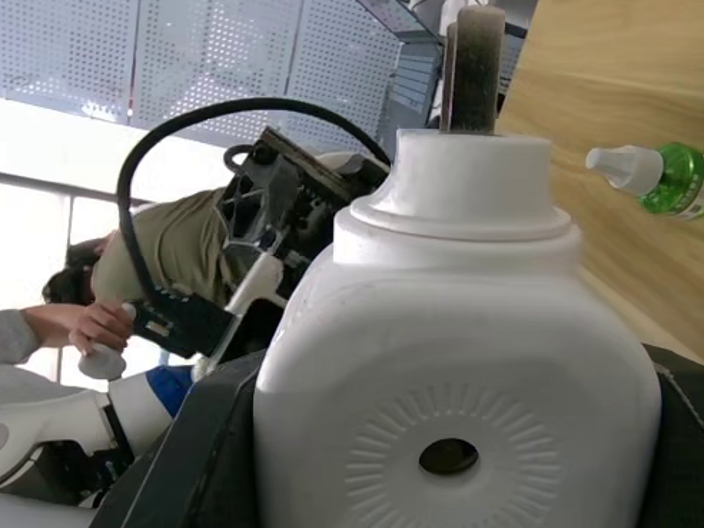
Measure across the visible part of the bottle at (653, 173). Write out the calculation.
Actual span ≈ 3.9 cm
Opposite edges: (653, 150), (653, 212)
Span in pixels = 212 − 150 = 62 px
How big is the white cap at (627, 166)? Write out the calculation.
Actual span ≈ 4.6 cm
Opposite edges: (589, 152), (659, 178)
Span in pixels = √((659 − 589)² + (178 − 152)²) = 75 px
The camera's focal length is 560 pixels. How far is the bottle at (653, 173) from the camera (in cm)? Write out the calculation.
Distance from the camera = focal length × actual span / span in pixels = 560 × 3.9 / 62 = 35.2 cm
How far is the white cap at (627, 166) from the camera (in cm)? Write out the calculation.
Distance from the camera = focal length × actual span / span in pixels = 560 × 4.6 / 75 = 34.3 cm
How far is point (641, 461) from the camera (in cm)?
7.5
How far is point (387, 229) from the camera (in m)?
0.07
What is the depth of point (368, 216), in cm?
7.6
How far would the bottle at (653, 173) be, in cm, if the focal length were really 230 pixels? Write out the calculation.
Distance from the camera = focal length × actual span / span in pixels = 230 × 3.9 / 62 = 14.5 cm
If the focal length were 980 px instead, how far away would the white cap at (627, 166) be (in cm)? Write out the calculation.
Distance from the camera = focal length × actual span / span in pixels = 980 × 4.6 / 75 = 60.1 cm
